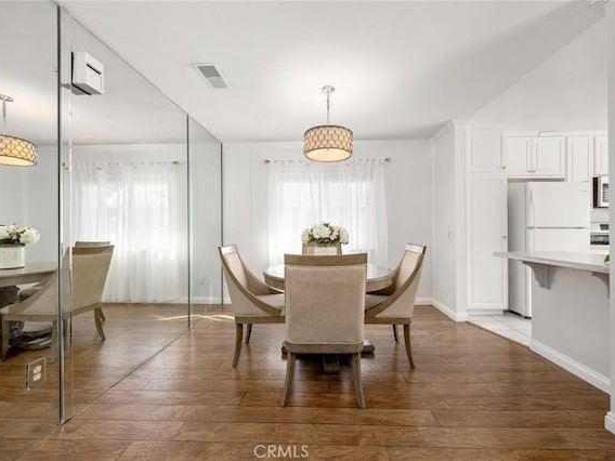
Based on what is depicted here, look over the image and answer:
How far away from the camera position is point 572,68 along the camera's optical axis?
286 cm

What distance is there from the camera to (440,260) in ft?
15.3

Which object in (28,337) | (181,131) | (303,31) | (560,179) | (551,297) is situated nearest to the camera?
(28,337)

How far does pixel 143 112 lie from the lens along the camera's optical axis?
2.85 meters

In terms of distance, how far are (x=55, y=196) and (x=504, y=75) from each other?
3321 millimetres

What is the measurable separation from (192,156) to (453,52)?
264 centimetres

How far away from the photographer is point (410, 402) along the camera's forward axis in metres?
2.11

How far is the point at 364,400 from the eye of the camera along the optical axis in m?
2.08

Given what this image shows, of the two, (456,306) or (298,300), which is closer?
(298,300)

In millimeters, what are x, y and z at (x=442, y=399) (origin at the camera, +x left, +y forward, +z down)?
(-824, 2143, 1038)

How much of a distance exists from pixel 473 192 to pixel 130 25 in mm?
3796

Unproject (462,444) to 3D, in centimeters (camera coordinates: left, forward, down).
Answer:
(-76, 171, 105)

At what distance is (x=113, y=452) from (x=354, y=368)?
1.30 metres

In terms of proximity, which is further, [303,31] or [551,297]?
[551,297]

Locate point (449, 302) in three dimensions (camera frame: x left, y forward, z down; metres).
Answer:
(-1.73, 4.26, 0.88)

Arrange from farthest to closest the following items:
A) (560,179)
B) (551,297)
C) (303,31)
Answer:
(560,179) → (551,297) → (303,31)

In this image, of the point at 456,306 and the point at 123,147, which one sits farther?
the point at 456,306

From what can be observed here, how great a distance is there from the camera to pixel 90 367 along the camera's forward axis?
2132 mm

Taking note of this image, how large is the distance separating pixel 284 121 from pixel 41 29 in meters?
2.48

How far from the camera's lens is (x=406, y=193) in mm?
4911

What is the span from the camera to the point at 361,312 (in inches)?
81.0

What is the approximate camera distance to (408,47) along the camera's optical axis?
94.8 inches

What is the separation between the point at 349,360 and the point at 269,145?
10.7 ft
